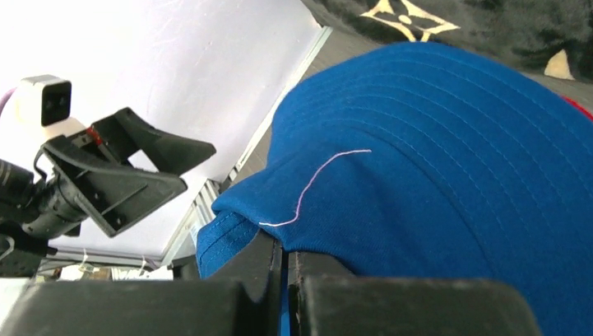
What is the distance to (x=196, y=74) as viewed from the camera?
74.5cm

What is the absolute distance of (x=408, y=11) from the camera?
0.45 m

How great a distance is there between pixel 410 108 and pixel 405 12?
0.35m

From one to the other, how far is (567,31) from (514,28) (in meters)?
0.04

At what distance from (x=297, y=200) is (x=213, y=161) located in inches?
31.38

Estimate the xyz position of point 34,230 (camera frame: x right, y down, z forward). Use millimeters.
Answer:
(-283, 67, 376)

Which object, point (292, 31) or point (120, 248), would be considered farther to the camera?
point (120, 248)

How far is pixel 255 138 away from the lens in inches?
34.66

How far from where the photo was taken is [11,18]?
55.6 centimetres

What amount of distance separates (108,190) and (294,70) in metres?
0.58

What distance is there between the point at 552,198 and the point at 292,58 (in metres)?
0.74

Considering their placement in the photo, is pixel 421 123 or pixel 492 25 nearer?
pixel 421 123

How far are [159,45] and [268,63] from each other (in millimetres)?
236

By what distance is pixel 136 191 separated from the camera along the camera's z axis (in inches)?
12.30

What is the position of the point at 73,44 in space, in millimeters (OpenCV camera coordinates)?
(-388, -214, 614)

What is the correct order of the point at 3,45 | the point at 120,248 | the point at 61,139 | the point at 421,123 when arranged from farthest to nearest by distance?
the point at 120,248 → the point at 3,45 → the point at 61,139 → the point at 421,123

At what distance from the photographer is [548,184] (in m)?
0.13

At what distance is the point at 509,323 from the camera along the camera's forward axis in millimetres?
32

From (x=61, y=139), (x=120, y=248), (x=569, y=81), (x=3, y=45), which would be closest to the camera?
(x=61, y=139)

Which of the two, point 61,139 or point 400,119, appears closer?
point 400,119

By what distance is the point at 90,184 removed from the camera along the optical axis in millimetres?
312

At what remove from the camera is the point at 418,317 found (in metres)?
0.03

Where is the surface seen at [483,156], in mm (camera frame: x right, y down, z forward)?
(72, -4, 137)
